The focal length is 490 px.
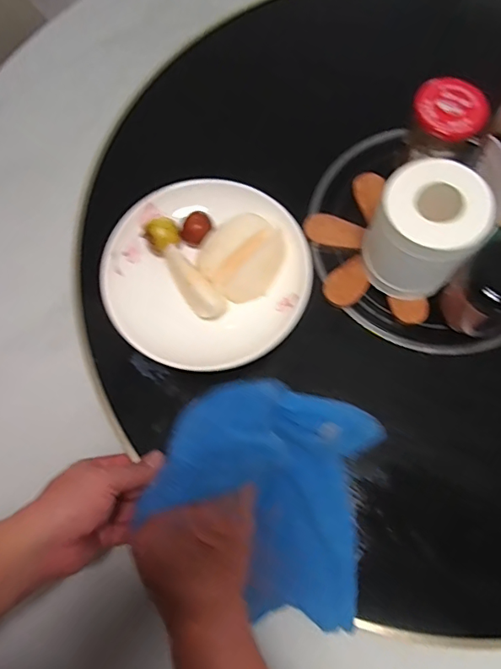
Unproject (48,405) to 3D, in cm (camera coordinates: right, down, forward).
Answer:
(-23.6, 8.4, 57.0)

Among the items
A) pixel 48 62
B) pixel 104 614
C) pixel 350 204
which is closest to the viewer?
pixel 104 614

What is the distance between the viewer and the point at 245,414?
1.450 feet

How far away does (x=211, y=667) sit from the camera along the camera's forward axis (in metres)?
0.351

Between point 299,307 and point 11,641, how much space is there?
435mm

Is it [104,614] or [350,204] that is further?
[350,204]

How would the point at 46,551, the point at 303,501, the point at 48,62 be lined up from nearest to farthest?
the point at 46,551
the point at 303,501
the point at 48,62

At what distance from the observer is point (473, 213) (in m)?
0.420

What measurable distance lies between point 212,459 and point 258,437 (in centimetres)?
4.5

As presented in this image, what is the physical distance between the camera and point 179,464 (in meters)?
0.431

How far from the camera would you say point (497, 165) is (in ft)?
1.515

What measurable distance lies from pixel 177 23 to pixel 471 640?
2.771ft

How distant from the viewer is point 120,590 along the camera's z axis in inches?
19.38

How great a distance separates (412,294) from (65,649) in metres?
0.491

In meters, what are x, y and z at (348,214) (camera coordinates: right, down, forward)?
(0.111, -0.135, 0.554)

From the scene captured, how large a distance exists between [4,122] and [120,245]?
0.308m

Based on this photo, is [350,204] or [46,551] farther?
[350,204]

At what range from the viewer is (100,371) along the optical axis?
50.1 cm

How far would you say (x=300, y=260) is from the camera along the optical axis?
1.637 feet

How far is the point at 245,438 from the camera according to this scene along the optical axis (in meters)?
0.439

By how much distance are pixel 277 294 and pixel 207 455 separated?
181 mm

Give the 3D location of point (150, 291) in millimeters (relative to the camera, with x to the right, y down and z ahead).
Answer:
(-104, -44, 510)

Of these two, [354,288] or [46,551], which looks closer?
[46,551]
